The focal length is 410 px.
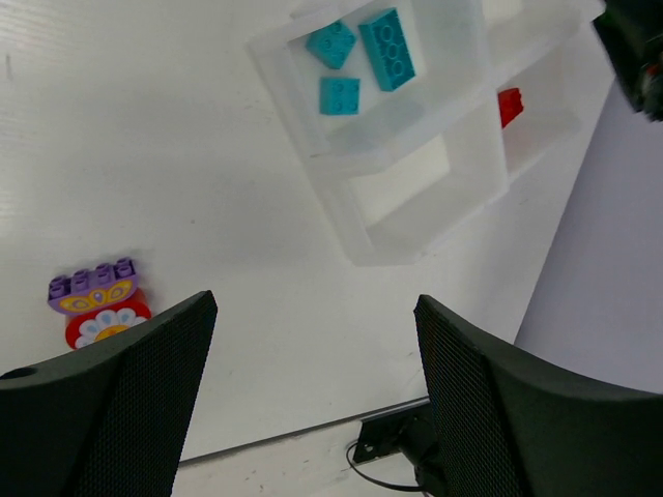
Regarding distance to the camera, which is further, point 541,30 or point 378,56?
point 541,30

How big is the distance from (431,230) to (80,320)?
0.329 metres

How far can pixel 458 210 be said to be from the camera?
43.1cm

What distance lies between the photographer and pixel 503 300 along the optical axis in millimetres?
676

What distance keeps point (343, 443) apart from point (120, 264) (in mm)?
417

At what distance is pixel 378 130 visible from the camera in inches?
14.32

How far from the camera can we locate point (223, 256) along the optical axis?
388 millimetres

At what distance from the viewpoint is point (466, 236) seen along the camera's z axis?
562mm

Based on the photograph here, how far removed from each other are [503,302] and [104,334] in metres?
0.592

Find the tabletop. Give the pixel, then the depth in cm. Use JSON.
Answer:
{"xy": [155, 155], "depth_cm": 32.5}

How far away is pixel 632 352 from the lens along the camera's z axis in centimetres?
62.6

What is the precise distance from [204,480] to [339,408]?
189 mm

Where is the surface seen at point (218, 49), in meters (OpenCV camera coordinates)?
(-0.089, -0.161, 0.320)

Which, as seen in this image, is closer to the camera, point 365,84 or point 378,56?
point 378,56

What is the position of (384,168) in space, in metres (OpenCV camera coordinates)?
(0.047, -0.071, 0.348)

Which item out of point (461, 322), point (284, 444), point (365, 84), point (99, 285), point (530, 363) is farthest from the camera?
point (284, 444)

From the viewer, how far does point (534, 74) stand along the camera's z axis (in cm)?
50.0

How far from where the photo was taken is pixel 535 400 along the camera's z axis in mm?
63
